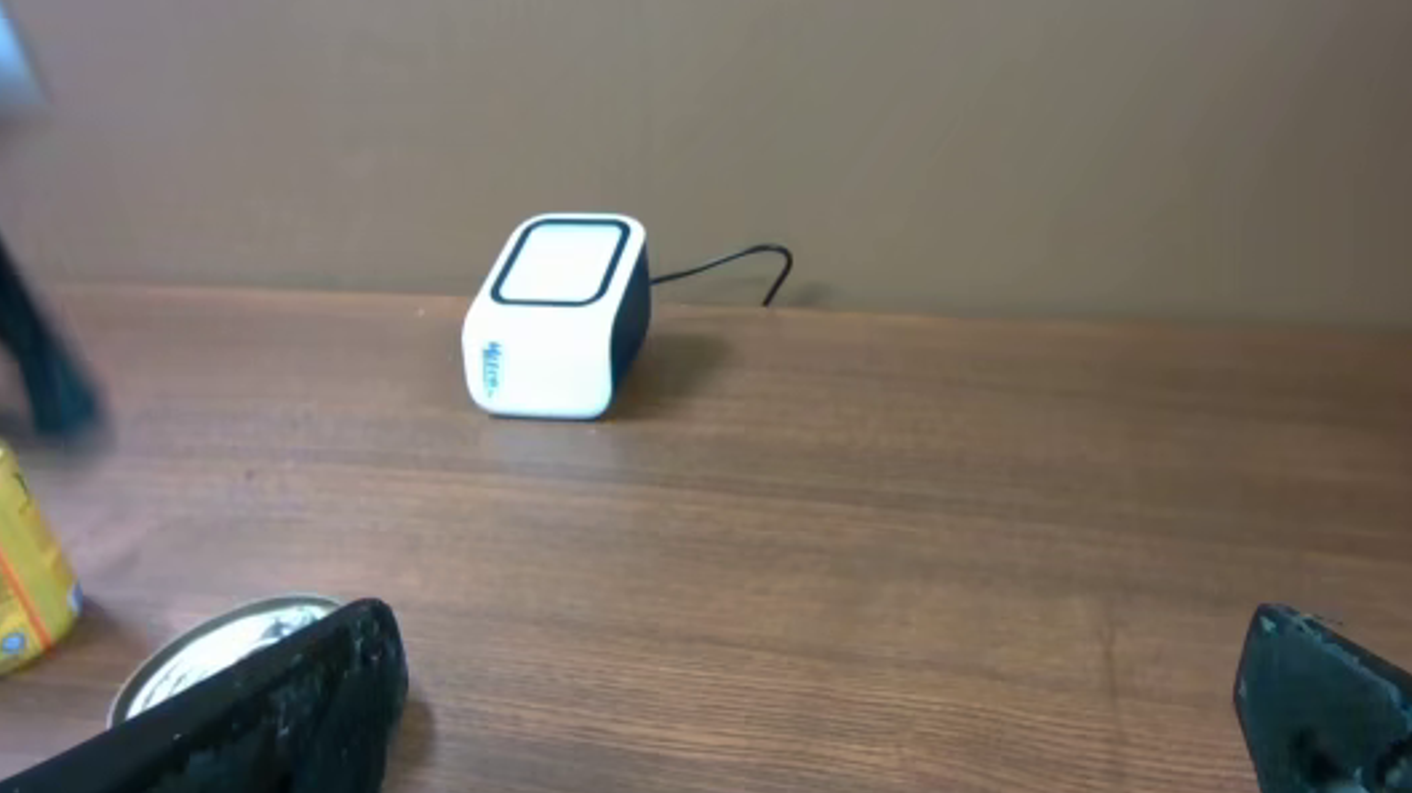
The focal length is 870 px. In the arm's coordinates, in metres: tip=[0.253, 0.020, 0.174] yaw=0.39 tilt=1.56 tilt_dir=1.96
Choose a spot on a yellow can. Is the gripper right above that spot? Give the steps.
Yellow can: pixel (25, 583)
Spot straight below the gripper: below the image
Gap right in the image ~ -0.318 m
Gap up in the image ~ 0.189 m
Image right, in the arm's axes = (cos(yaw), sin(yaw)) = (cos(0.39), sin(0.39)) = (0.925, 0.380)
Image up, in the arm's axes = (-sin(yaw), cos(yaw)) = (-0.380, 0.925)
Move = gap right * image right + gap up * image up = -0.318 * (0.925, 0.380) + 0.189 * (-0.380, 0.925) = (-0.366, 0.054) m
Goal = tip + move = (0.253, 0.020) + (-0.366, 0.054) = (-0.113, 0.074) m
Length of the move = sqrt((-0.366)**2 + 0.054**2) = 0.370 m
Lined up (within 0.02 m)? 0.370 >= 0.02, so no
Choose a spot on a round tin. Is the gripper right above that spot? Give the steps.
Round tin: pixel (209, 647)
Spot straight below the gripper: below the image
Gap right in the image ~ -0.224 m
Gap up in the image ~ 0.156 m
Image right, in the arm's axes = (cos(yaw), sin(yaw)) = (cos(0.39), sin(0.39)) = (0.925, 0.380)
Image up, in the arm's axes = (-sin(yaw), cos(yaw)) = (-0.380, 0.925)
Move = gap right * image right + gap up * image up = -0.224 * (0.925, 0.380) + 0.156 * (-0.380, 0.925) = (-0.266, 0.059) m
Goal = tip + move = (0.253, 0.020) + (-0.266, 0.059) = (-0.013, 0.079) m
Length of the move = sqrt((-0.266)**2 + 0.059**2) = 0.272 m
Lined up (within 0.02 m)? 0.272 >= 0.02, so no
